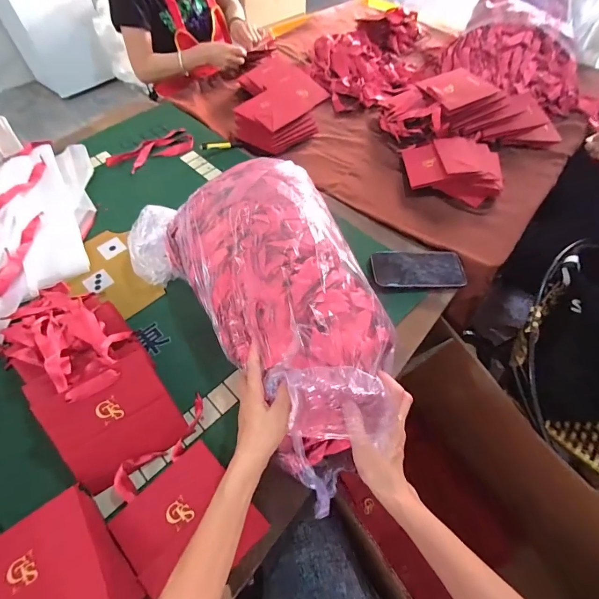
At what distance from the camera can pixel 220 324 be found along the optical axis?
0.498 metres

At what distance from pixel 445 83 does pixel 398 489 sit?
34.72 inches

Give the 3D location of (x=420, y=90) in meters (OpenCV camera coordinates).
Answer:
(0.287, -0.497, 0.841)

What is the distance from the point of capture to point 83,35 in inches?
67.80

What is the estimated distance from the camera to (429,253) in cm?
64.9

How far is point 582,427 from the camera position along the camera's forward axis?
718 millimetres

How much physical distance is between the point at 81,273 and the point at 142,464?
372mm

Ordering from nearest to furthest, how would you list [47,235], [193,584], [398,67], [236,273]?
[193,584] < [236,273] < [47,235] < [398,67]

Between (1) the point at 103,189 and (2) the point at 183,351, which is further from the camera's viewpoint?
(1) the point at 103,189

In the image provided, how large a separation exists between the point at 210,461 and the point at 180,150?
0.687 metres

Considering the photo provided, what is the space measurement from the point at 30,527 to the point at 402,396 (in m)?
0.455

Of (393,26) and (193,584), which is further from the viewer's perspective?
(393,26)

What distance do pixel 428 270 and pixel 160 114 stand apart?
77.2cm

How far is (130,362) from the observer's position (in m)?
0.473

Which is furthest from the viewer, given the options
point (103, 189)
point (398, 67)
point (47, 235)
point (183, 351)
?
point (398, 67)

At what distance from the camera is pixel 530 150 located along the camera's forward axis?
0.827 m

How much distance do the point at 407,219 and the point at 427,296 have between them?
7.46 inches

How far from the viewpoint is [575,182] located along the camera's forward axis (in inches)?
31.35

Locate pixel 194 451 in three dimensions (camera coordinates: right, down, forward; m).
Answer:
(-0.138, 0.201, 0.468)

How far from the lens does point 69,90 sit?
1.847m

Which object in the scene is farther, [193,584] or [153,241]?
[153,241]

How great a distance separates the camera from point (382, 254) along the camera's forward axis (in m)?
0.635

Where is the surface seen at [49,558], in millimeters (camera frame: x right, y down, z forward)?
(-273, 283, 387)
